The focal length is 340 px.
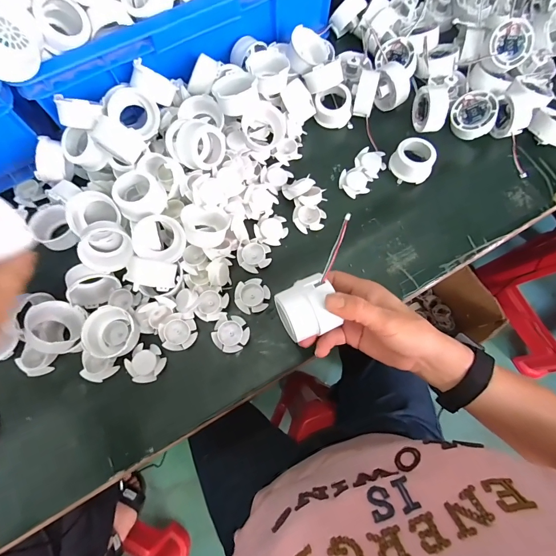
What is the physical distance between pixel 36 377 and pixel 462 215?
539 millimetres

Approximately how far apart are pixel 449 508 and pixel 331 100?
1.593 ft

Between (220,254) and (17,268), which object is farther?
(220,254)

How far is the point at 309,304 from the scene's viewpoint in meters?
0.29

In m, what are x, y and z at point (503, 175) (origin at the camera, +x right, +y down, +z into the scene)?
(0.299, -0.136, 0.437)

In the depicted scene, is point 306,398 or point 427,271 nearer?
point 427,271

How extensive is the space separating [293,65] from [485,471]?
1.608 ft

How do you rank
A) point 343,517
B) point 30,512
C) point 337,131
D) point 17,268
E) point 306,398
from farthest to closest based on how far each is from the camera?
point 306,398 > point 337,131 > point 30,512 > point 17,268 > point 343,517

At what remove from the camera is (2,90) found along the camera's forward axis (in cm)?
35.8

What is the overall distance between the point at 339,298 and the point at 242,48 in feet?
1.20

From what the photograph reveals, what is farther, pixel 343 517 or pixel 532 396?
pixel 532 396

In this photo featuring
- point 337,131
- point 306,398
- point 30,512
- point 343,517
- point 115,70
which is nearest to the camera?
point 343,517

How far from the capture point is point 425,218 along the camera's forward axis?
0.42 meters

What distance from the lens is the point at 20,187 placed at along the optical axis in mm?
449

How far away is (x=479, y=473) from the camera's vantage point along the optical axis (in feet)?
0.75

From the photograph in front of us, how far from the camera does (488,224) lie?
0.41m

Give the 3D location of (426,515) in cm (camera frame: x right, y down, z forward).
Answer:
(10.0, 15.9, 22.1)

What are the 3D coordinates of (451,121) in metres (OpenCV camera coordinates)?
(0.233, -0.209, 0.444)

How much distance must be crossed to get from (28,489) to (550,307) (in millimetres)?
1480

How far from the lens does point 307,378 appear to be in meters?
1.04

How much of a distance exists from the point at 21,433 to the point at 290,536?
1.015 ft

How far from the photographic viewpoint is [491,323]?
91.6 centimetres

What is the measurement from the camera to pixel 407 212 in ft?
1.40
